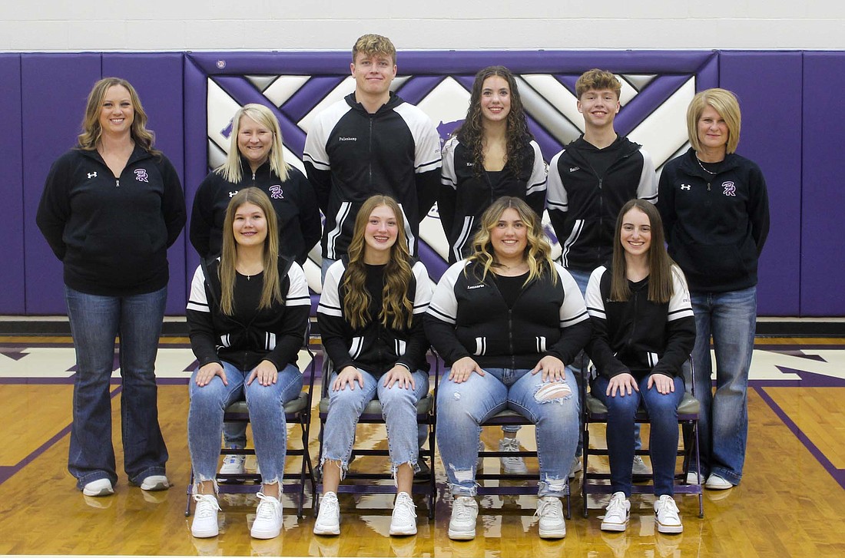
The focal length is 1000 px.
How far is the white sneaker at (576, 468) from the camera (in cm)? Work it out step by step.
Edges: (579, 456), (571, 478)
Physical size across the line of sight ≈ 9.3 cm
Apparent size = √((579 - 571)² + (478 - 456)²) = 23 px
Distance from the camera = focal length · physical size / apparent size = 1000 · 9.3 / 23 = 404.3 cm
